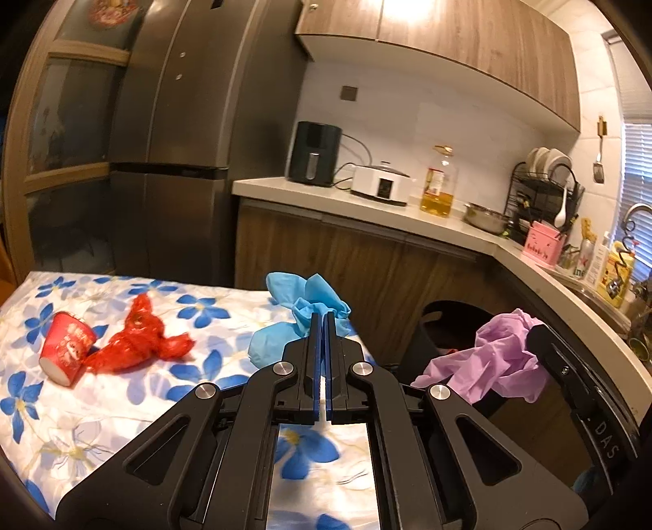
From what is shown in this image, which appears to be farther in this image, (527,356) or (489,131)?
(489,131)

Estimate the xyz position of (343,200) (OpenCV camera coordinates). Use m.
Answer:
(0.067, -0.200, 0.821)

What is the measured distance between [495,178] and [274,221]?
1254 mm

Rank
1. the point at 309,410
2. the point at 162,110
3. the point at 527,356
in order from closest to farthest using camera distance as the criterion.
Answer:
the point at 309,410 < the point at 527,356 < the point at 162,110

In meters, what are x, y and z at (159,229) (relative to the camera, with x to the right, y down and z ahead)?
(-0.649, -0.119, 0.828)

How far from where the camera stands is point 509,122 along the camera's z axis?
39.17 inches

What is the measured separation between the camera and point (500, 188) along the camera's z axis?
3.775 feet

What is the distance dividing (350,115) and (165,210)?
1036mm

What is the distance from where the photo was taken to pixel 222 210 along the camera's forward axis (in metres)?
0.821

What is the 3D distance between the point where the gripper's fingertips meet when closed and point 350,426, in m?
0.195

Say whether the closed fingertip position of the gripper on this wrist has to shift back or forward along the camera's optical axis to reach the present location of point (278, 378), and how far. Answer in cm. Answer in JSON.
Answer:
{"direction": "back", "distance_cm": 5.7}

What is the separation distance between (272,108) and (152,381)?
1082 mm

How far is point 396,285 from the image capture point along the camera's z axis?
86.9cm

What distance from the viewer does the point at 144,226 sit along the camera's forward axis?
84.0cm

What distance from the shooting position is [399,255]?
83.4cm

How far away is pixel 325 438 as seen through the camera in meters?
0.218

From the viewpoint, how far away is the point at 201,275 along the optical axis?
86.4cm

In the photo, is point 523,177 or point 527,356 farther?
point 523,177

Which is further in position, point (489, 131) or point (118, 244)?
point (489, 131)

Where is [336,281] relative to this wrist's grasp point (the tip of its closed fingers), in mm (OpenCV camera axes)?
(49, 46, 775)

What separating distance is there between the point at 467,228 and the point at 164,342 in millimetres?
1044

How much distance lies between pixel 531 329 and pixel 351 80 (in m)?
1.451

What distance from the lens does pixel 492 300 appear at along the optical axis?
717 millimetres

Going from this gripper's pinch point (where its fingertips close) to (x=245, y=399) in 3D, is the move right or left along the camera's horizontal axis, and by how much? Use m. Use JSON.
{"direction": "left", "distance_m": 0.023}

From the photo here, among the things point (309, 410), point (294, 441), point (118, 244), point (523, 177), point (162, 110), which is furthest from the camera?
point (523, 177)

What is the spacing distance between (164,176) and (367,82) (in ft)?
3.722

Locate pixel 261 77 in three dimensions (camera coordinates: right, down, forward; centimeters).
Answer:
(-23.6, -69.3, 73.7)
